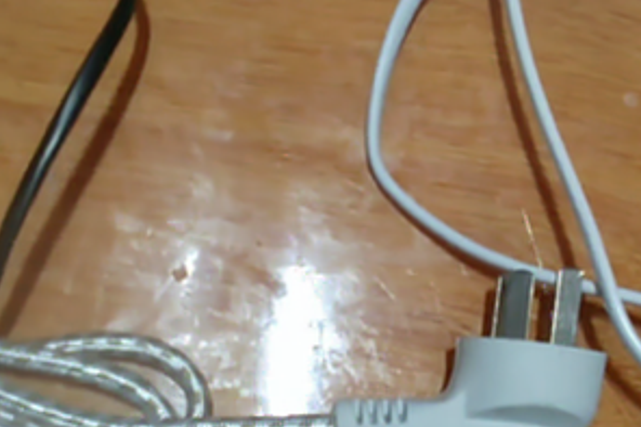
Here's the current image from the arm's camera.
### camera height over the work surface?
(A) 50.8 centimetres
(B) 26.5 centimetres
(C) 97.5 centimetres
(B) 26.5 centimetres

